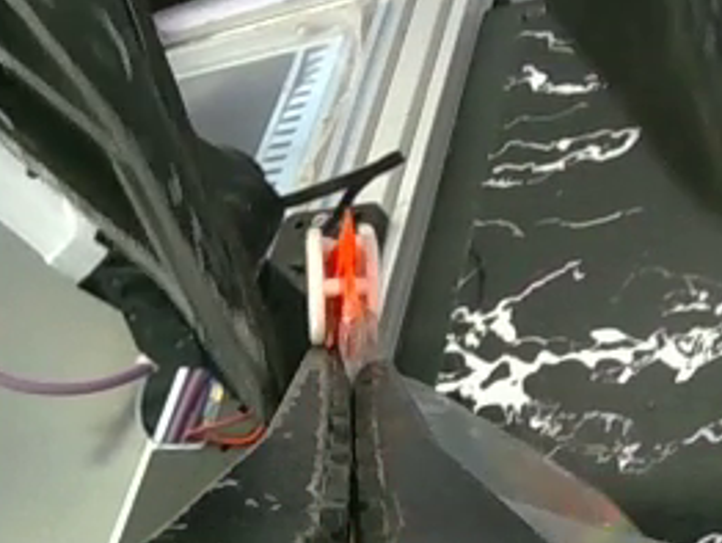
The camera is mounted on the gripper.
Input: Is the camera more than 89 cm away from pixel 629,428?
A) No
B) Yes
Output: A) No
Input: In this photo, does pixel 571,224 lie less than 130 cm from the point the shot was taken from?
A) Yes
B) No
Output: A) Yes
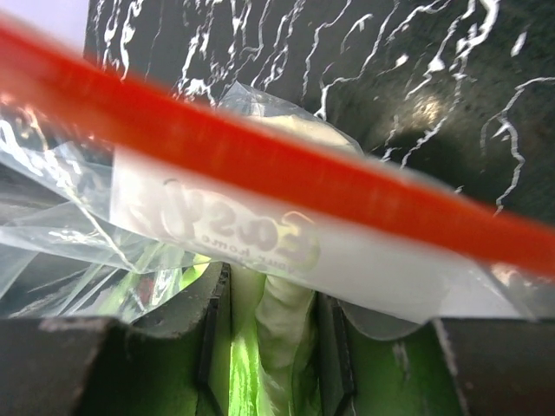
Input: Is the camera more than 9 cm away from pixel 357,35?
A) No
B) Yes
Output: B) Yes
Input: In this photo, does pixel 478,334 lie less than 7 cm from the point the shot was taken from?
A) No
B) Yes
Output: B) Yes
